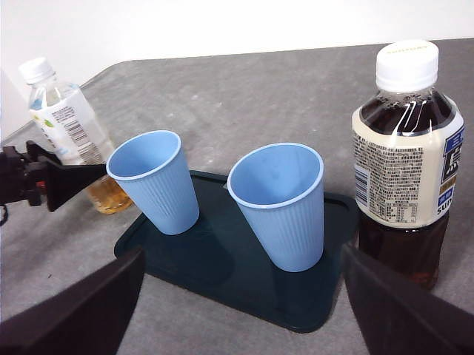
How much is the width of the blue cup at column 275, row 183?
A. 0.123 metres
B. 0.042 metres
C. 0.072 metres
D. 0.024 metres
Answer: C. 0.072 metres
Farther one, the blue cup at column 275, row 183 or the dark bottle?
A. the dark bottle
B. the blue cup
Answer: B. the blue cup
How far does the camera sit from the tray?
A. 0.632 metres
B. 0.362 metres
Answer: B. 0.362 metres
